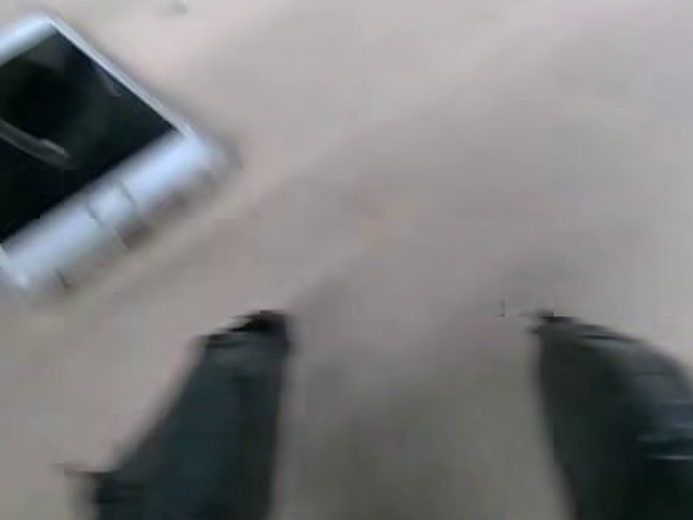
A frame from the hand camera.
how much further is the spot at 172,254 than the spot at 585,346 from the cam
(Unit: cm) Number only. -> 6.7
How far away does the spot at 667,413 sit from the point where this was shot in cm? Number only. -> 6.4
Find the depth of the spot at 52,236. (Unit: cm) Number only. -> 14.6
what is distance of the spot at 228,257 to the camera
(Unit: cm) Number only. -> 13.9
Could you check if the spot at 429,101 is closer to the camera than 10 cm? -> No.
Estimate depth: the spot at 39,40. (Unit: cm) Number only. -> 20.9
